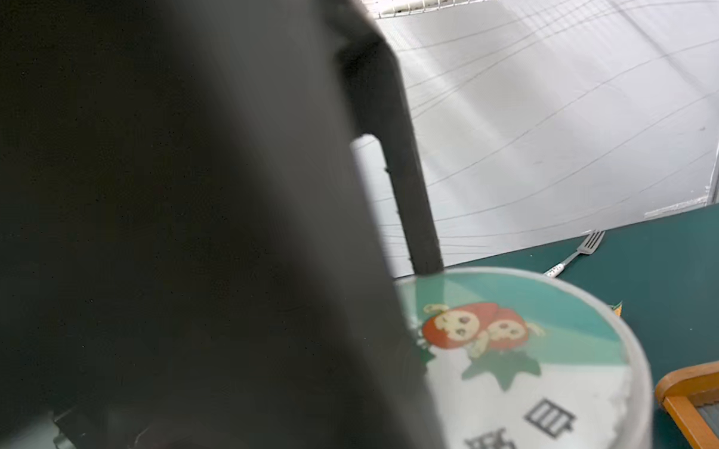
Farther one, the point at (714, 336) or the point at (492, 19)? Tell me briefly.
It would be the point at (492, 19).
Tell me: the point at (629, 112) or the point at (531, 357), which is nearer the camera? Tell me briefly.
I'd say the point at (531, 357).
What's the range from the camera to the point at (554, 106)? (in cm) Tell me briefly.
52.3 cm from the camera.
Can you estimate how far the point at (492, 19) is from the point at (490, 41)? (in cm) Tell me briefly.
2.2 cm or so.
